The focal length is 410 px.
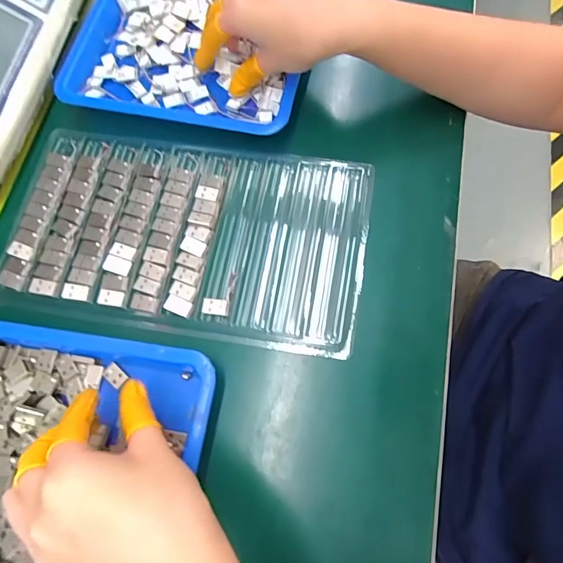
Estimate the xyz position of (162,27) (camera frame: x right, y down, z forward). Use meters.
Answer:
(-0.115, -0.249, 0.395)

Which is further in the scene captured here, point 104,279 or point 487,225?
point 487,225

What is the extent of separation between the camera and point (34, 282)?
1.111 ft

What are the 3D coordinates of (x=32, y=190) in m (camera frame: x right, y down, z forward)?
(-0.214, -0.079, 0.365)

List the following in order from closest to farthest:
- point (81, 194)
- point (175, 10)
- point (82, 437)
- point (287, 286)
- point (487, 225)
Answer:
point (82, 437) → point (287, 286) → point (81, 194) → point (175, 10) → point (487, 225)

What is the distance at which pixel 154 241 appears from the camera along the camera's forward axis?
13.41 inches

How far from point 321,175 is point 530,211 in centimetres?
96.3

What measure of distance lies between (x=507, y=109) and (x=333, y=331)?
0.243 metres

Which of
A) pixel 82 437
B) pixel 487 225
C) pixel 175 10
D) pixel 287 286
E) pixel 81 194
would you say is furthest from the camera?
pixel 487 225

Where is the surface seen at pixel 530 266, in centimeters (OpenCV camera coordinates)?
(68.8, -4.1, 107.4)

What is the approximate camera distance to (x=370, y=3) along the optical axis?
0.918 feet

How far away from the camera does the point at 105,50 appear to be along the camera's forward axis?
1.316ft

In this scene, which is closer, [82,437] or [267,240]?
[82,437]

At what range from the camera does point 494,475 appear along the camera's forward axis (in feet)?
1.148

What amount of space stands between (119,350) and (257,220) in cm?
14.3

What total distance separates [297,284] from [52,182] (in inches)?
9.14

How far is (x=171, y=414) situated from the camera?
30.4cm

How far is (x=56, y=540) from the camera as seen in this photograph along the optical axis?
0.203 metres

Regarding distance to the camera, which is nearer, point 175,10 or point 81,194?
point 81,194

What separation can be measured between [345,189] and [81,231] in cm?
22.4

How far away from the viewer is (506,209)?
106.3 centimetres

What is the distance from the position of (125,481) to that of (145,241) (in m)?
0.188

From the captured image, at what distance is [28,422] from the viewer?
30.2 cm
